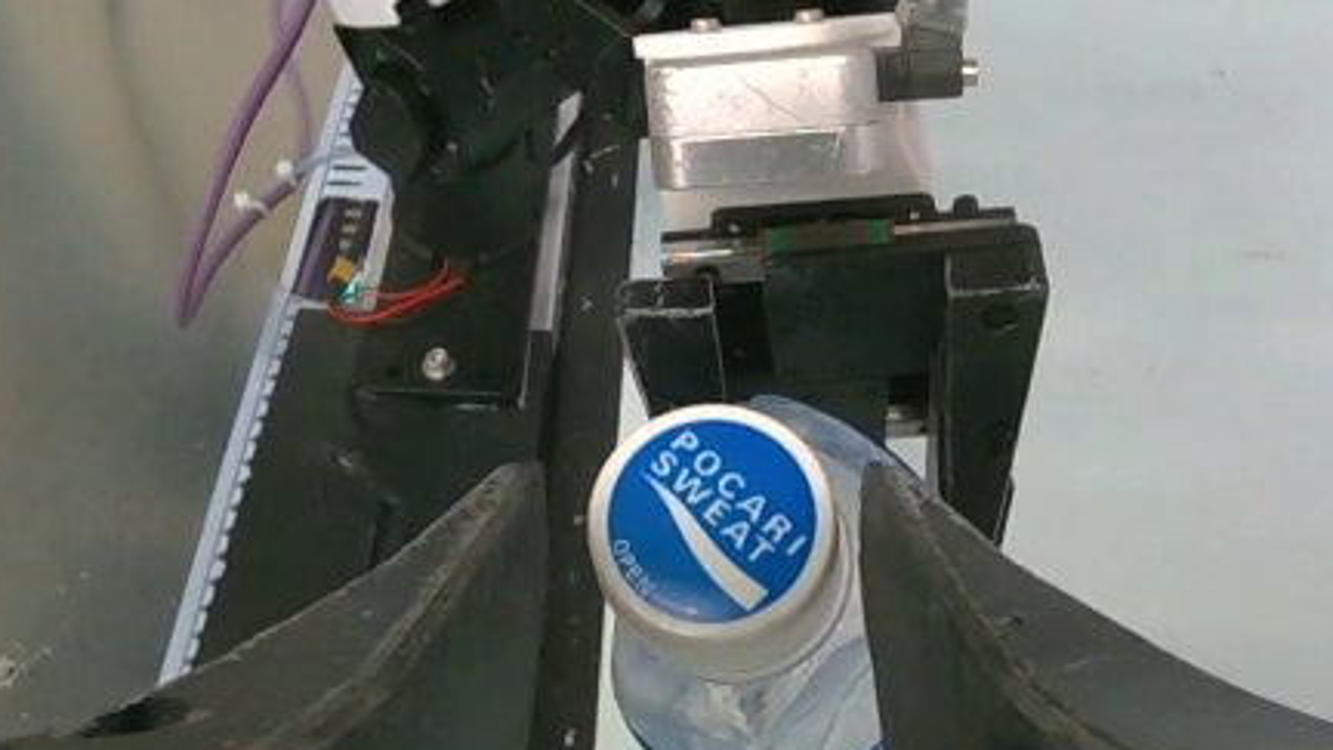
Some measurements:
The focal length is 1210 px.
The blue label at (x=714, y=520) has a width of 2.3 centimeters.
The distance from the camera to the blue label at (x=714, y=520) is 13.8 centimeters.
